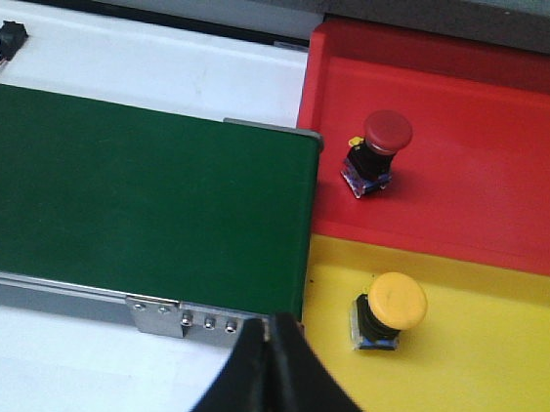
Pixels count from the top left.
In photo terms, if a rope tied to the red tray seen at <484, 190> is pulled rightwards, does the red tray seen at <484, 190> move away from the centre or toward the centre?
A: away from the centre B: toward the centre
A
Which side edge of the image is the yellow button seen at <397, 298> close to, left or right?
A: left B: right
B
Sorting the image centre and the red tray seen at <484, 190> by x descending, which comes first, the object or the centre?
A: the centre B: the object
B
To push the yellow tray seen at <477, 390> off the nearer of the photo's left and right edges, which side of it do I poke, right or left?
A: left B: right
A
